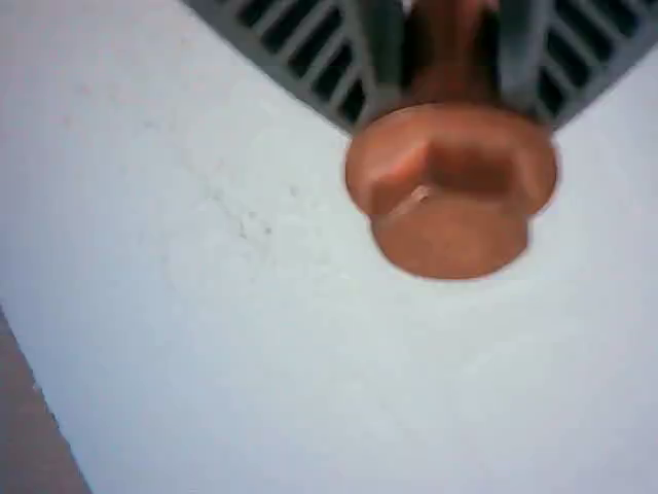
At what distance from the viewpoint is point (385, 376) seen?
0.831 feet

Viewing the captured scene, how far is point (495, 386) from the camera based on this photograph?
0.914 feet

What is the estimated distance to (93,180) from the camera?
0.217 m

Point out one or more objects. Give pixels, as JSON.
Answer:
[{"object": "bolt", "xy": [451, 189]}]

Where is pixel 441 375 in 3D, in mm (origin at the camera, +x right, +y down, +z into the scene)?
(70, 76, 267)

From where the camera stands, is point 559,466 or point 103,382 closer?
point 103,382

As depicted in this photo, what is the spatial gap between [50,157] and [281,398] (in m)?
0.154

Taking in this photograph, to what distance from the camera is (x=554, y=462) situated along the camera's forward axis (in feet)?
0.927

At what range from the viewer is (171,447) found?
0.203 metres

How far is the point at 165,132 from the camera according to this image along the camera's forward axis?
23.6 cm

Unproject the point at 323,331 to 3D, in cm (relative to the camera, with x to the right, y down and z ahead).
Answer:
(0.3, 4.8, 24.5)

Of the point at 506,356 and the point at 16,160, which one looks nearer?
the point at 16,160

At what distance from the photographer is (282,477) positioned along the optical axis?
0.716 feet

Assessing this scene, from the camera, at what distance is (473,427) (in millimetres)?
267

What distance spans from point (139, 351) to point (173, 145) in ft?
0.332

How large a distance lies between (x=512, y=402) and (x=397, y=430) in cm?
8.0

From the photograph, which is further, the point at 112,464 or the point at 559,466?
the point at 559,466

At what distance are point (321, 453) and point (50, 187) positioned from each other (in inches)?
6.94
